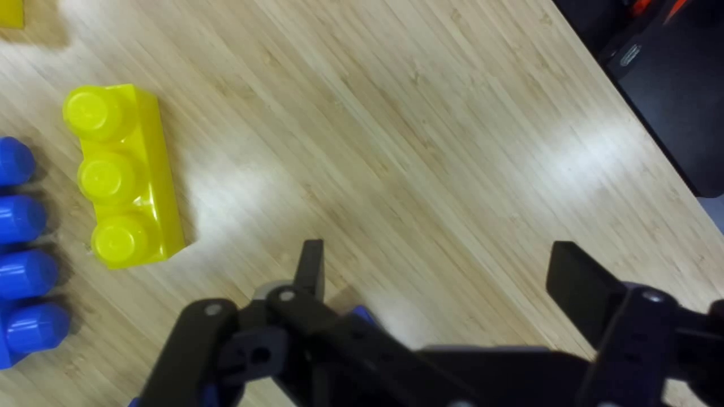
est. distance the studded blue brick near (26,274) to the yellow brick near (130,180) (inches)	3.2
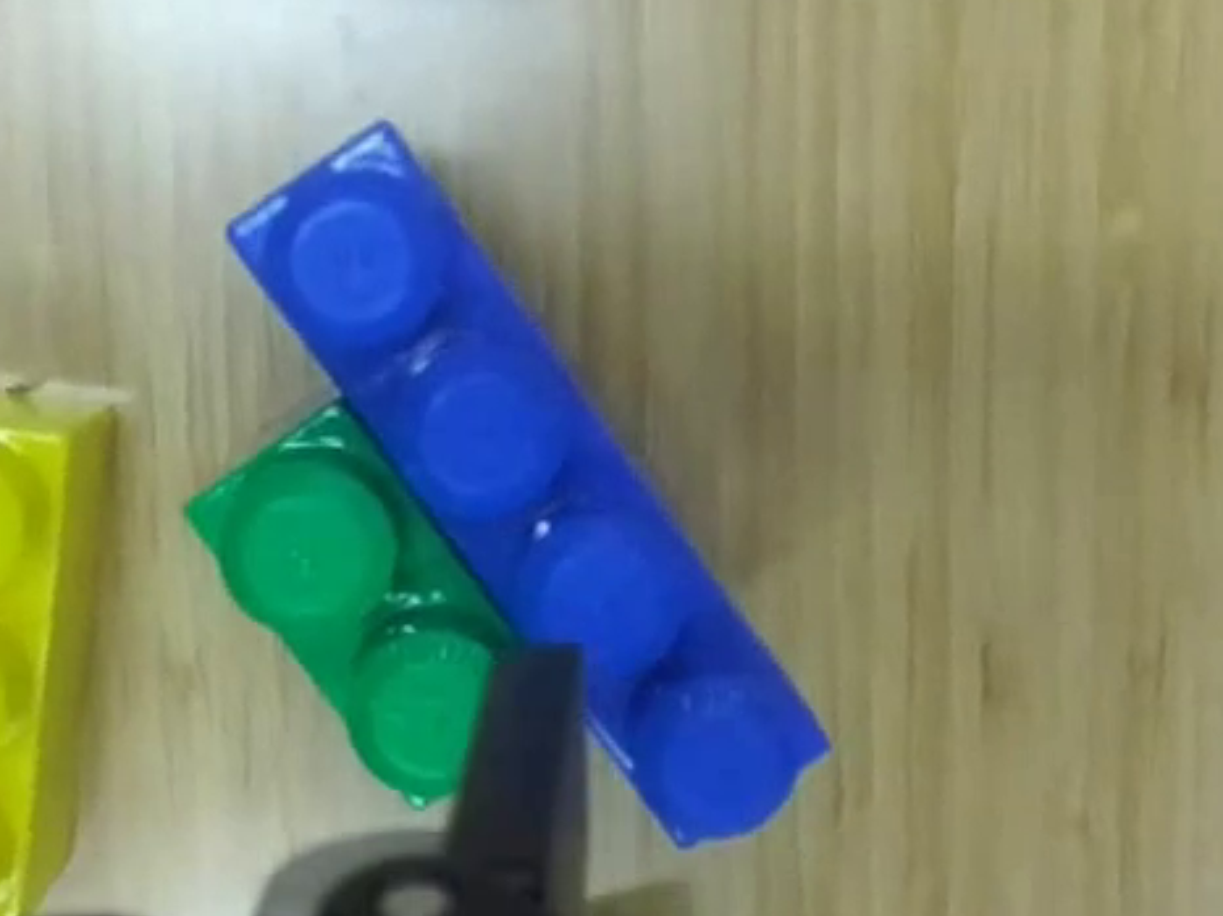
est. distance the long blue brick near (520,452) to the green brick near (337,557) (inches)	1.3
